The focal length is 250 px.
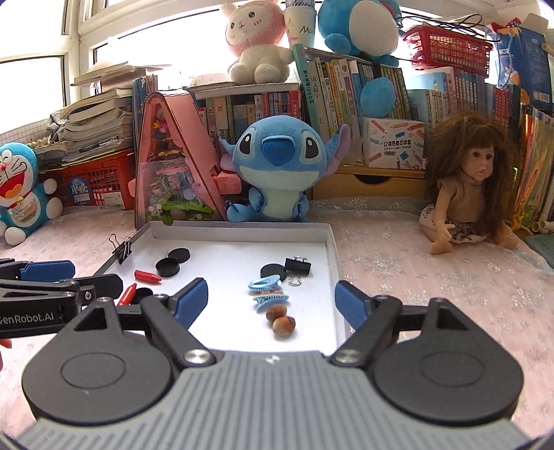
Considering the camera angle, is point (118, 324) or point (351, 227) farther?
point (351, 227)

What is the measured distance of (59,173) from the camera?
0.490 meters

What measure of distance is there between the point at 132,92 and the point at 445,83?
663mm

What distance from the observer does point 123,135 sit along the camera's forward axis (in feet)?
1.485

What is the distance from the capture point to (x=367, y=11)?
0.371 meters

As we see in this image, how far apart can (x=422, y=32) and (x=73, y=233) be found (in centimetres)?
86.7

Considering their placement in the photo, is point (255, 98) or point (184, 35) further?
point (184, 35)

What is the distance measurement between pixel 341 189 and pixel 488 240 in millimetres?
313

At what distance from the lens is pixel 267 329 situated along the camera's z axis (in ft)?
0.817

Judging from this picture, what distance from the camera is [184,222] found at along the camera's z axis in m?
0.405

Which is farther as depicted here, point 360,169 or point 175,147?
point 360,169

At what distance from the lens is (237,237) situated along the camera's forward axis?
0.399 meters

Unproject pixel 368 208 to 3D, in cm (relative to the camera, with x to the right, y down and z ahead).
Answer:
(18.1, -2.1, 46.7)

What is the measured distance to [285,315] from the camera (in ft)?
0.865

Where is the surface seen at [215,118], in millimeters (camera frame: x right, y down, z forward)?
(-119, -207, 490)

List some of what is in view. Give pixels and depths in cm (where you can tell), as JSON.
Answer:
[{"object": "black disc", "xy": [273, 272], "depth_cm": 32.4}, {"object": "doll", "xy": [467, 193], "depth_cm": 35.1}, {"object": "black binder clip", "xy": [297, 266], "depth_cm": 32.2}, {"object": "Doraemon plush", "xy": [20, 193]}, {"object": "shallow white tray", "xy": [332, 242], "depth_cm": 34.2}]

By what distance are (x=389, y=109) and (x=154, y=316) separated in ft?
1.646

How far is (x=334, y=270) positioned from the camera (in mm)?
301
